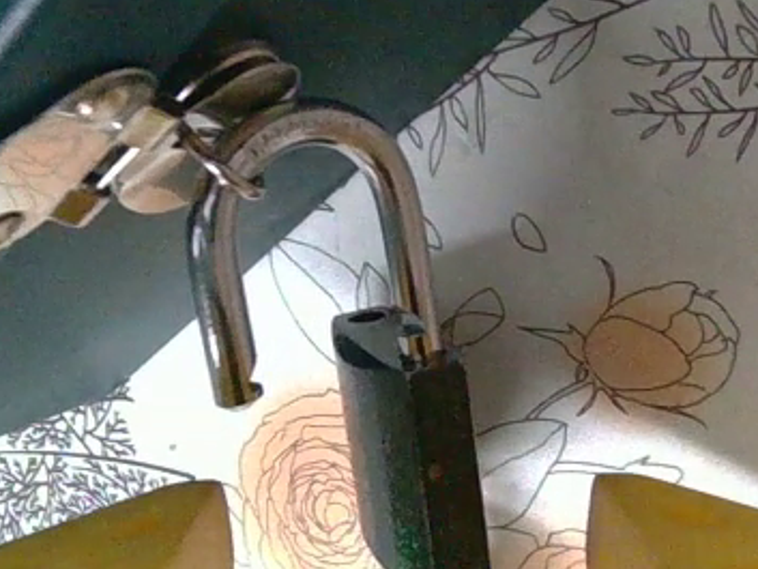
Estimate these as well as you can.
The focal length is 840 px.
> Keeping the padlock at 417,469 visible while masking the metal hasp at 61,190, from which side of the image should a card slide in: right or left?
Left.
> To carry something from the metal hasp at 61,190 over to the padlock at 417,469, which direction in the camera image does the arm travel, right or left?
Right.
> Counting pixel rows from the top of the image, which of the metal hasp at 61,190 or the padlock at 417,469 has the lower row index?
The metal hasp.
